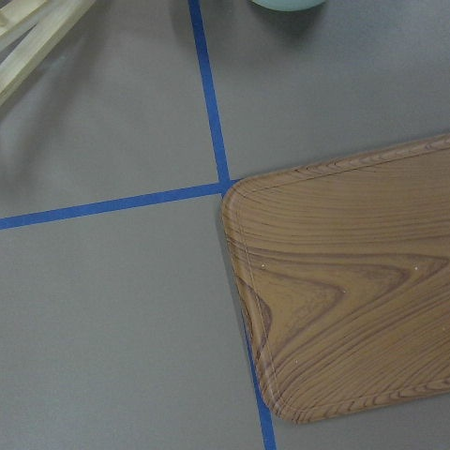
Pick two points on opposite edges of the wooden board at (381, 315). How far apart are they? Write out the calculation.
Real size ≈ 21.0 cm
Opposite edges: (347, 158), (400, 401)
Apparent size = √((400 − 347)² + (401 − 158)²) = 249 px
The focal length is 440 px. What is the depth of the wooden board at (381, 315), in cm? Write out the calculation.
Depth = focal length × real size / apparent size = 440 × 21.0 / 249 = 37.1 cm
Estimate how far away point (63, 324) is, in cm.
39.0
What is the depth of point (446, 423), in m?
0.37
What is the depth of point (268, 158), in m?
0.39
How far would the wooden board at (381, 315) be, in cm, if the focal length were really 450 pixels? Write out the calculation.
Depth = focal length × real size / apparent size = 450 × 21.0 / 249 = 38.0 cm
